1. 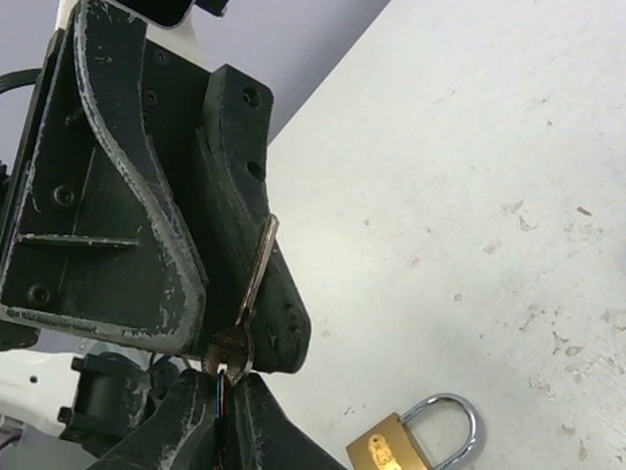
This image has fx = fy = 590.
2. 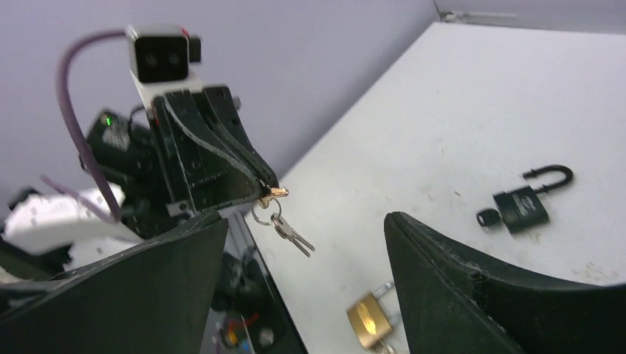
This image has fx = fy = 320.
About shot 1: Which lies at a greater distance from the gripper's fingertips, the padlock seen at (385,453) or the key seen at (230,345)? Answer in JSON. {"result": "padlock"}
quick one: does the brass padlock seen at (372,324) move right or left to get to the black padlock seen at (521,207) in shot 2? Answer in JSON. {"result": "right"}
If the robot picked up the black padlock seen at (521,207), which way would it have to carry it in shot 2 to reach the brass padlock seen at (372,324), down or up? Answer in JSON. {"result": "down"}
